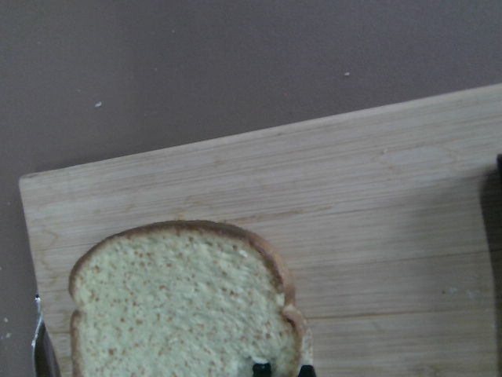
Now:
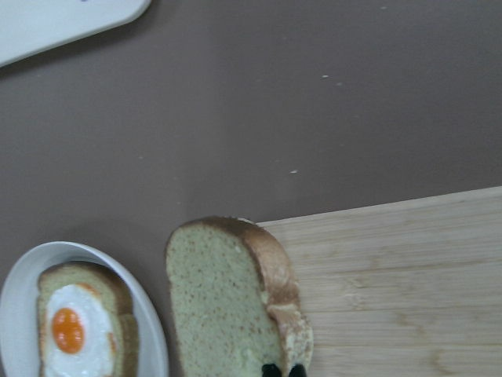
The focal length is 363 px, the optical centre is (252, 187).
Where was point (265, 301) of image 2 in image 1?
moved
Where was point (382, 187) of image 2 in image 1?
[201, 123]
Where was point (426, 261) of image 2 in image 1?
[238, 213]
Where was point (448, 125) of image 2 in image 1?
[276, 44]
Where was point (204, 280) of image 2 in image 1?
moved
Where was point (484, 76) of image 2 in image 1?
out of view
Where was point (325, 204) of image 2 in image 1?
[135, 147]
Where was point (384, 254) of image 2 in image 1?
[191, 206]
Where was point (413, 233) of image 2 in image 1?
[224, 177]
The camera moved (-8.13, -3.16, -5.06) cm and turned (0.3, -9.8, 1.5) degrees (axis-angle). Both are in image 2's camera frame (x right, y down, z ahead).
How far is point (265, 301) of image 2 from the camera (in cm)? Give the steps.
In image 1: it moved, so can't triangulate
Estimated depth: about 14.0 cm
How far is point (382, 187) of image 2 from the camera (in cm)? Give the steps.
In image 1: (201, 123)
Lens distortion: small
With the camera's turn undone = (201, 123) rotated by (-0.3, 9.8, -1.5) degrees = (262, 126)
Shift in x = 262 - 382 = -120 px
Pixels from centre = 262 - 252 = 10 px
Depth = (focal length * move right - pixels from centre * move ahead) / shift = (363 * (-8.13) - 10 * (-5.06)) / (-120) = (-2951.19 - (-50.6)) / (-120) = -2900.59 / (-120) = 24.2 cm
